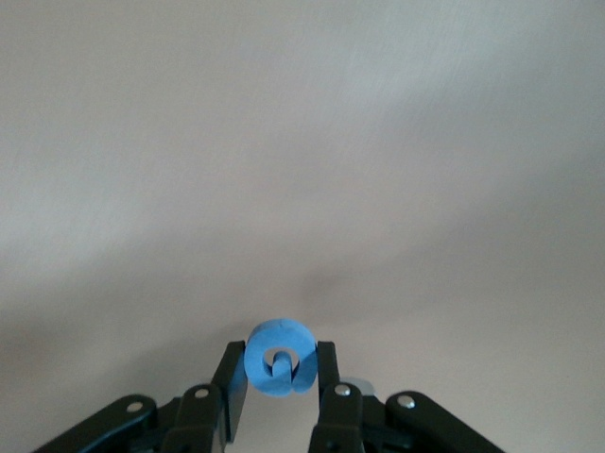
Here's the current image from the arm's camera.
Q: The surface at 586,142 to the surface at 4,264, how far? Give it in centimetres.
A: about 32.8cm
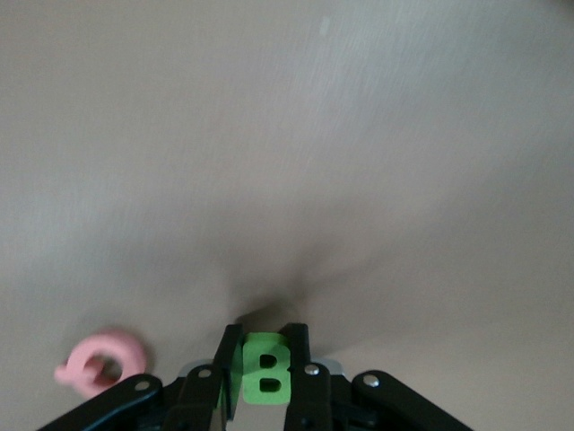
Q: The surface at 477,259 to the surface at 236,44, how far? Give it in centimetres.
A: about 13.9cm
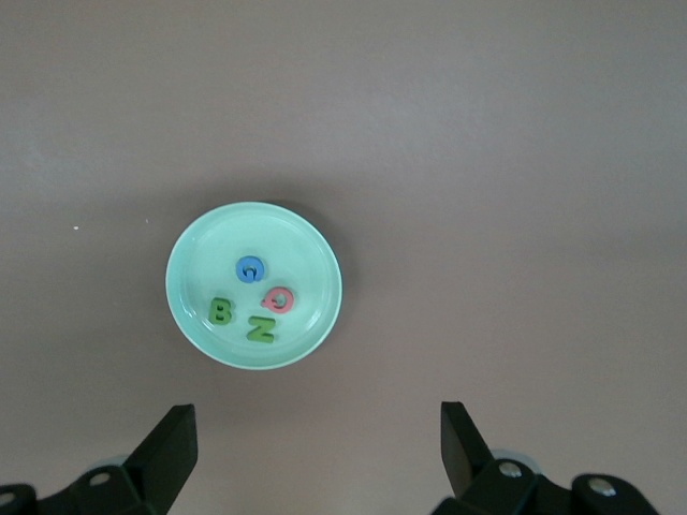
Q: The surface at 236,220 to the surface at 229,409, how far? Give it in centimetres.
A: about 24.7cm
